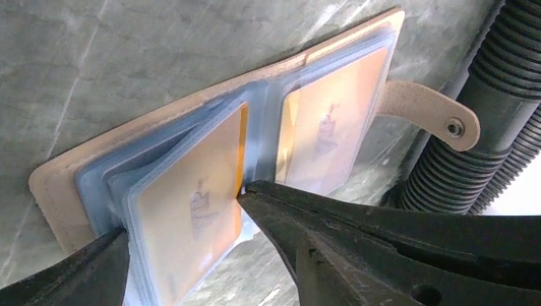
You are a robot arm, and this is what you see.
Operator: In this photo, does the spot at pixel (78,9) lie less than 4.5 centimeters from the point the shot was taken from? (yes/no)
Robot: no
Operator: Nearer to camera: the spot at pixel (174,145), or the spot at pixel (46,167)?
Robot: the spot at pixel (46,167)
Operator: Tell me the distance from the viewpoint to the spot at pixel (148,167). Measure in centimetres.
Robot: ~13.4 centimeters
